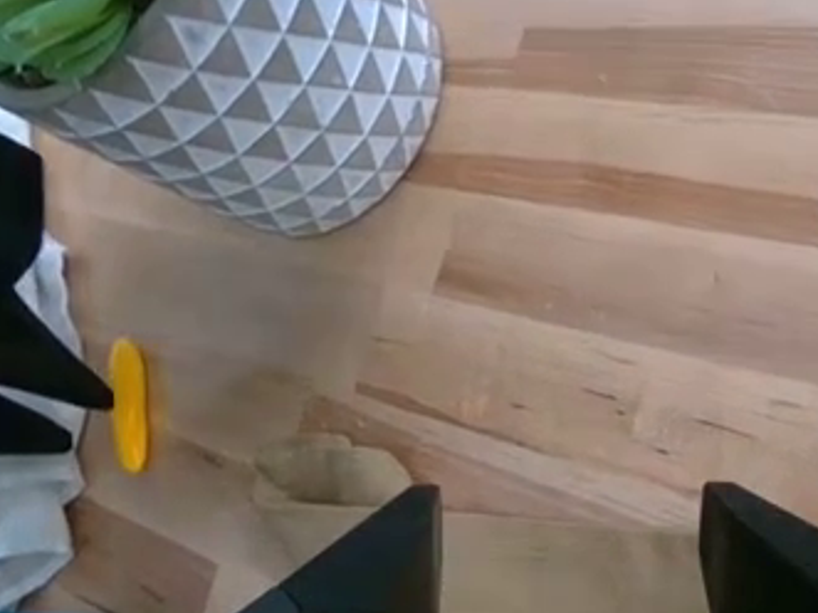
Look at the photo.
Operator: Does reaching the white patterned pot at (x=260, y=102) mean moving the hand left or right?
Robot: Hmm, left.
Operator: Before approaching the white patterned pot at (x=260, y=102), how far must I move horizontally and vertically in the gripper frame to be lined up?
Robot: Move the gripper 3.6 inches to the left and 1.9 inches up.
